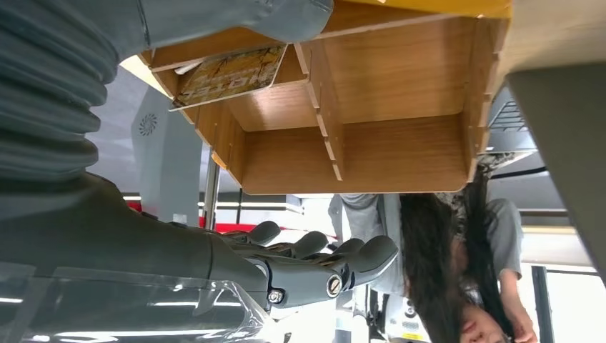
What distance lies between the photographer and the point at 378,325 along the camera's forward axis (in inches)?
71.41

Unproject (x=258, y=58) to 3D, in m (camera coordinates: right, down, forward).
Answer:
(-0.024, -0.063, 0.165)

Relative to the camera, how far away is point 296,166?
273 mm

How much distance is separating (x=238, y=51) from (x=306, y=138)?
118mm

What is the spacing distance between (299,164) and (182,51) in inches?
5.10

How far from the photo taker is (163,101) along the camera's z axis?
3.920ft

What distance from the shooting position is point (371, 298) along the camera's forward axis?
1.915m

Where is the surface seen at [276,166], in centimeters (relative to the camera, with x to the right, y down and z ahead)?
(-2.4, -0.8, 28.0)

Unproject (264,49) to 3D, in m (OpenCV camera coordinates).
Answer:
(-0.021, -0.069, 0.169)

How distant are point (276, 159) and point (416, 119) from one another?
12.4 centimetres

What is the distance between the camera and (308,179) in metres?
0.268

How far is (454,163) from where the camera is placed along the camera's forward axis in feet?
0.763

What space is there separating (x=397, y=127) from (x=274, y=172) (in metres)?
0.113

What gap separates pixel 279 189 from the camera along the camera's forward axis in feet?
0.901

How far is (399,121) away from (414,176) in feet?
0.157

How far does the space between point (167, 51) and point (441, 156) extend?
0.679 feet

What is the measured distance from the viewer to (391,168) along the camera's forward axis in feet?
0.810

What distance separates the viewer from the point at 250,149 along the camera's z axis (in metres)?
0.294
